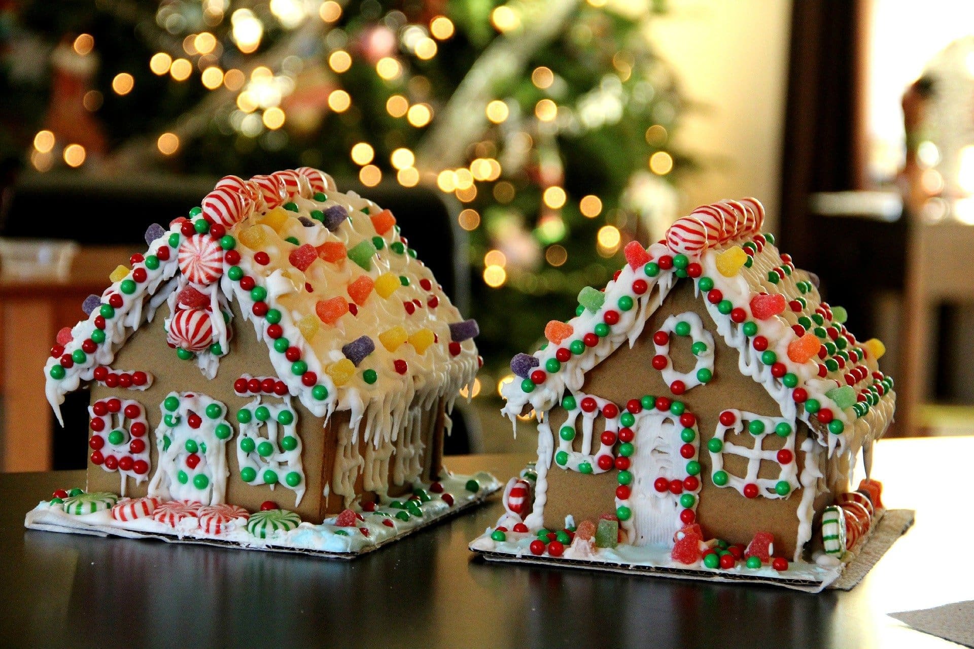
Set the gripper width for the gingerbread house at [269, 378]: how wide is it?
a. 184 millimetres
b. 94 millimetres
a
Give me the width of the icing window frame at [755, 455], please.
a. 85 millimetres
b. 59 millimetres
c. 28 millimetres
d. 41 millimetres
d
